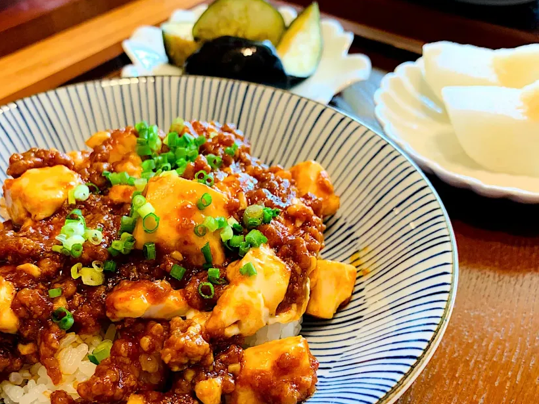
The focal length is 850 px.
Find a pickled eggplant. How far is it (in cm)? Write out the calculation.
Pixel: (238, 61)
Edges: (189, 56), (284, 69)
Size in pixels = √((284 - 189)² + (69 - 56)²) = 96 px
Physical size ≈ 4.8 cm
Depth = focal length · physical size / size in pixels = 850 · 4.8 / 96 = 42.5 cm
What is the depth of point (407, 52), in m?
0.483
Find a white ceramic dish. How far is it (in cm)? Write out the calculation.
Pixel: (311, 88)
Edges: (124, 46), (369, 64)
Size in pixels = √((369 - 124)² + (64 - 46)²) = 246 px
Physical size ≈ 13.2 cm
Depth = focal length · physical size / size in pixels = 850 · 13.2 / 246 = 45.6 cm
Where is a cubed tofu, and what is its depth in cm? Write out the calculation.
Pixel: (183, 217)
Edges: (156, 177), (215, 264)
Size in pixels = √((215 - 156)² + (264 - 177)²) = 105 px
Physical size ≈ 3.9 cm
Depth = focal length · physical size / size in pixels = 850 · 3.9 / 105 = 31.6 cm
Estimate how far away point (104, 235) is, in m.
0.319
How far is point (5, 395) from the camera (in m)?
0.312
